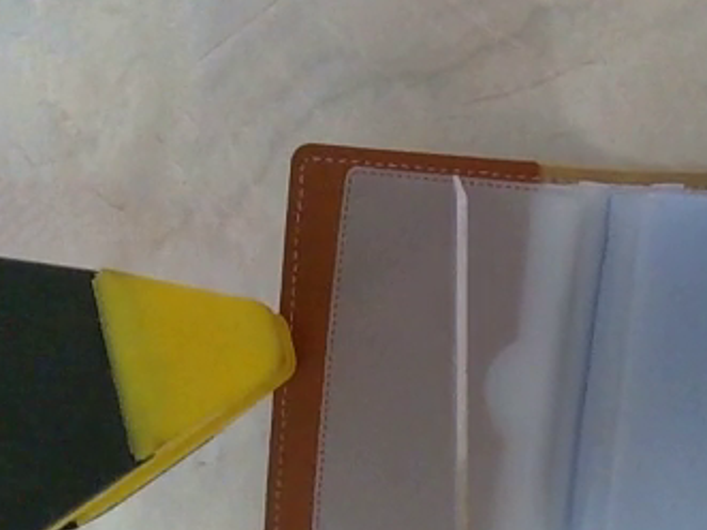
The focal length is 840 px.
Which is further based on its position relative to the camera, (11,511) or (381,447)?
(381,447)

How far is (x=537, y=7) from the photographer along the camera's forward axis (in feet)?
0.683

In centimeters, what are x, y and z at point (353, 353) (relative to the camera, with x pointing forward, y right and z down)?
(19.6, 0.0, 2.1)

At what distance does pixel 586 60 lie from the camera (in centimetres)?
19.6

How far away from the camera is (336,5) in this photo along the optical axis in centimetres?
26.9

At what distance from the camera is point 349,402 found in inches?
7.72

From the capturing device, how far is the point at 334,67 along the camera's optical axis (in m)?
0.268

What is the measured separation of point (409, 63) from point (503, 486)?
12.2cm

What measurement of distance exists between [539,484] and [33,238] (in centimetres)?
33.6

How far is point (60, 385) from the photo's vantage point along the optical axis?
0.153 meters

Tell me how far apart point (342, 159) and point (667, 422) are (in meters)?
0.092

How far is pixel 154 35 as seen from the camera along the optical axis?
0.358 metres

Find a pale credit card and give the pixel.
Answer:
(462, 381)

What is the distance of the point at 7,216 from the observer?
0.476 meters

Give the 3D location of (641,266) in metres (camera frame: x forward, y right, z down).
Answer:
(0.172, 0.061, 0.000)

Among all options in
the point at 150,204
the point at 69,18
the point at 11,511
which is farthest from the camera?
the point at 69,18

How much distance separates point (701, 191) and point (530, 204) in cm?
3.8

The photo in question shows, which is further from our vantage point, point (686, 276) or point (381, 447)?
point (381, 447)
